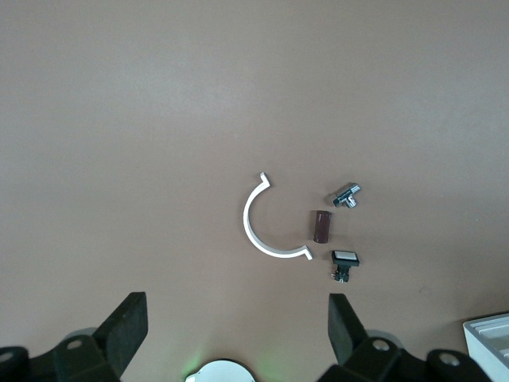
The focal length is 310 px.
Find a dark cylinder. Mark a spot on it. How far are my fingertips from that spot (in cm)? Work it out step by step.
Where the fingertips would meet: pixel (237, 311), depth ≈ 16.4 cm
Dark cylinder: pixel (322, 223), depth ≈ 60.5 cm
Ahead = object depth − fingertip depth = 60.5 − 16.4 = 44.1 cm
Right of the fingertips ≈ 13.9 cm
Down from the fingertips ≈ -0.6 cm
Straight-line distance = √(ahead² + right² + down²) = √(44.1² + 13.9² + (-0.6)²) = 46.2 cm
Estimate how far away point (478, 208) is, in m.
0.60
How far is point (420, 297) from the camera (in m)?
0.64
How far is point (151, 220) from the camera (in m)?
0.66
